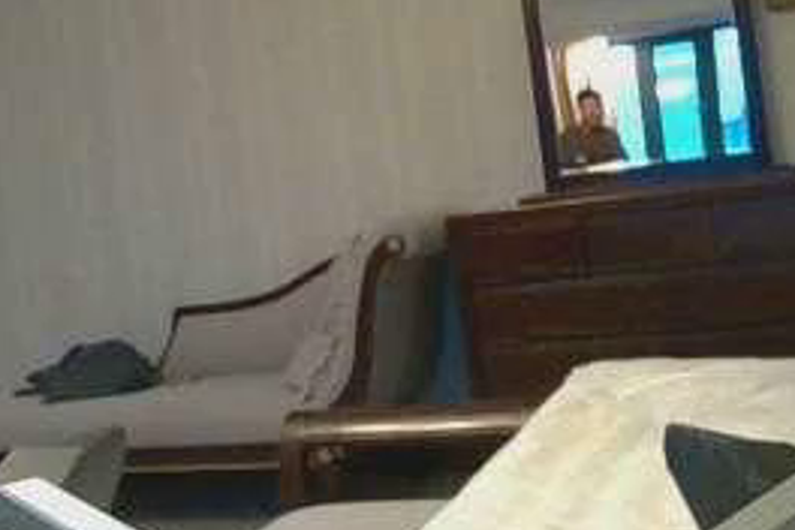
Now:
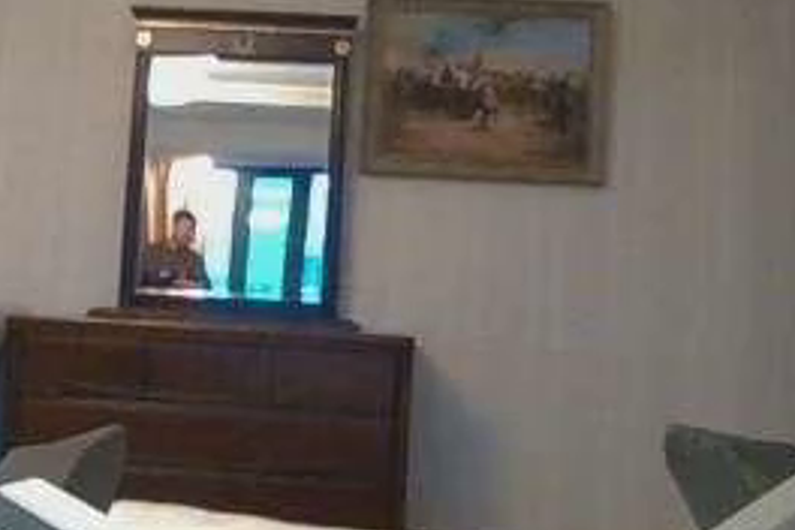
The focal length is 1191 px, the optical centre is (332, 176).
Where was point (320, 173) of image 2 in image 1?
[724, 24]
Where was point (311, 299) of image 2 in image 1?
[739, 150]
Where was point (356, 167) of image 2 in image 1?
[763, 6]
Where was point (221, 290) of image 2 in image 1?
[641, 159]
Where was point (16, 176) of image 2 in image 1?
[425, 87]
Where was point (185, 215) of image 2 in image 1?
[588, 95]
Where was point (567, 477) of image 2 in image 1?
out of view
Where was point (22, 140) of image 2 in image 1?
[423, 51]
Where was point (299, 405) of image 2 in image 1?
[751, 255]
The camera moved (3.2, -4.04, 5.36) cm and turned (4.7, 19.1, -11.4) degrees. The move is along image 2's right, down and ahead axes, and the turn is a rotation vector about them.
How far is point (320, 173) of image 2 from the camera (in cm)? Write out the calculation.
Match in image 1: (724, 24)
Lens distortion: small
With the camera's turn undone = (724, 24) rotated by (-4.7, -19.1, 11.4) degrees = (326, 166)
Shift in y = 166 - 173 = -7 px, too small to triangulate
Depth: about 377.3 cm
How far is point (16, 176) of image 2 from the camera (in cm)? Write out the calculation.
Match in image 1: (425, 87)
Lens distortion: small
With the camera's turn undone = (425, 87) rotated by (-4.7, -19.1, 11.4) degrees = (30, 164)
Shift in x = 30 - 16 = 14 px
Pixels from centre = 30 - 332 = -302 px
Depth = (focal length * move right - pixels from centre * move ahead) / shift = (1191 * 3.2 - (-302) * 5.36) / 14 = (3811.2 - (-1618.72)) / 14 = 5429.92 / 14 = 387.9 cm
